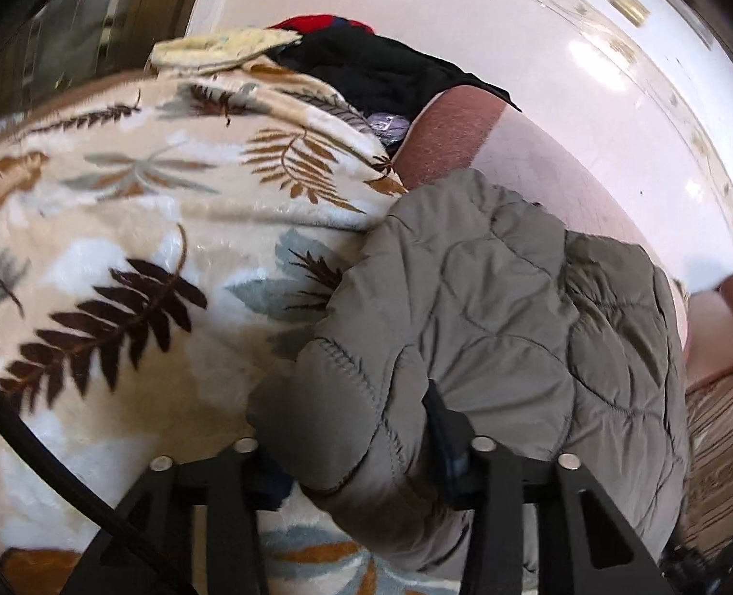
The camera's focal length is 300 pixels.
the spot at 295,385 depth value: 8.6 centimetres.
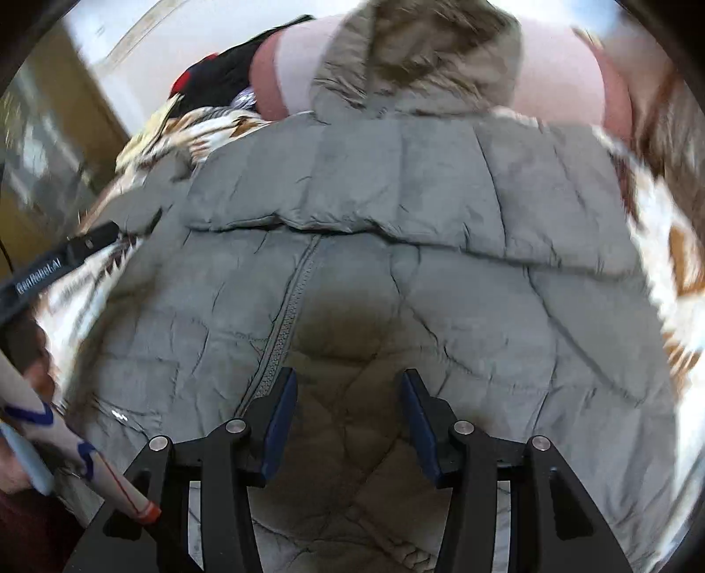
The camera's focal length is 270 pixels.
the spot at 378,151 depth value: 18.3 centimetres.
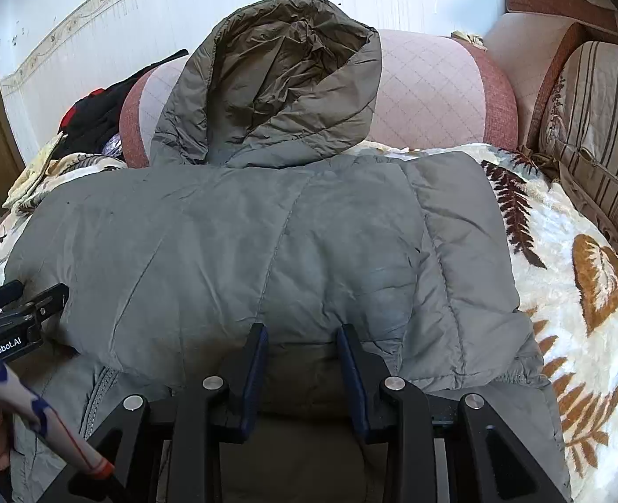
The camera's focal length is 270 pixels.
the spot at 319,395 depth value: 10.9 centimetres.
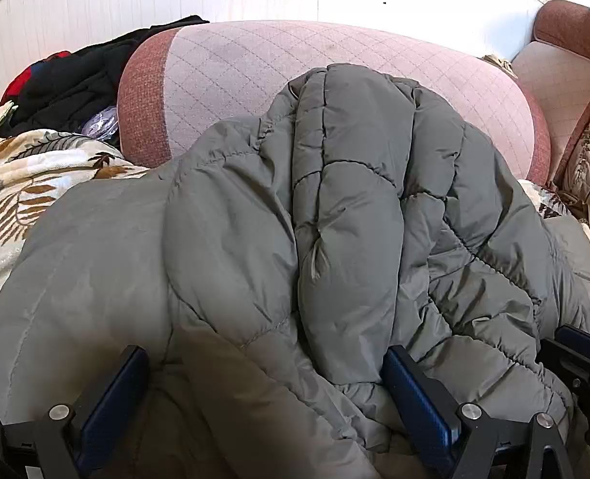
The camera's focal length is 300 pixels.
the spot at 136,228 depth value: 12.7 centimetres.
